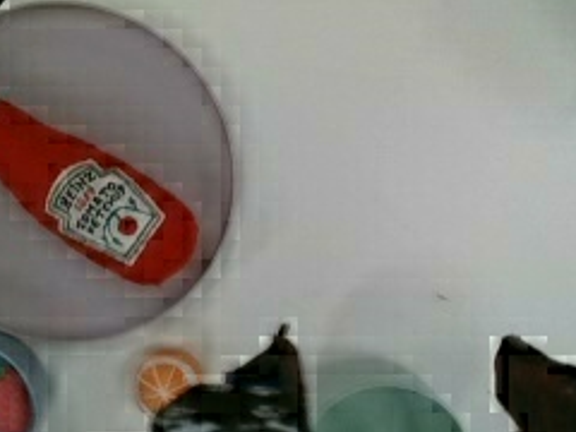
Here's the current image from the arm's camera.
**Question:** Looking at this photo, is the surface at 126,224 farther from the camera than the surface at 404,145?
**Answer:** no

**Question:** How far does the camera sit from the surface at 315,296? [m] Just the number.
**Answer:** 0.564

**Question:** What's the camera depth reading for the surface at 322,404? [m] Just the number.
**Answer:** 0.558

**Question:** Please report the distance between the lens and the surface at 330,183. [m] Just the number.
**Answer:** 0.570

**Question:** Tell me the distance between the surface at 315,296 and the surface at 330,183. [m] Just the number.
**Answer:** 0.087

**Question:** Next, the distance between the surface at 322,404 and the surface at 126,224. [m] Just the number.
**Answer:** 0.202

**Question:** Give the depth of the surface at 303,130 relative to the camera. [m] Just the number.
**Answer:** 0.571

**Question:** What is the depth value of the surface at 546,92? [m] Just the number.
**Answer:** 0.586

